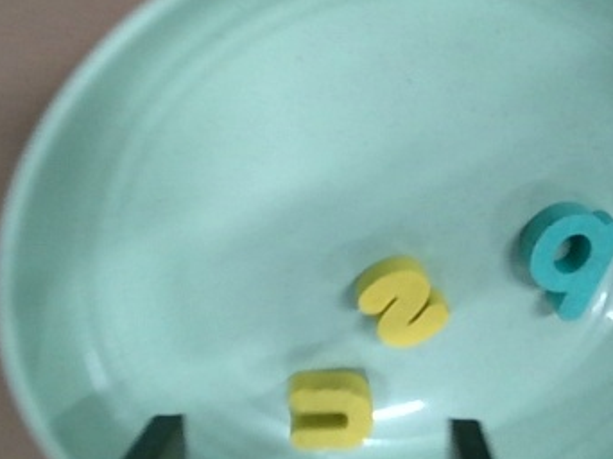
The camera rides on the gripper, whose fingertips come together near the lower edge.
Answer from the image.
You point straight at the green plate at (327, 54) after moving 0.002 m to the right and 0.093 m up.
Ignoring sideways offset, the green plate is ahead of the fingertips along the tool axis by 0.005 m.
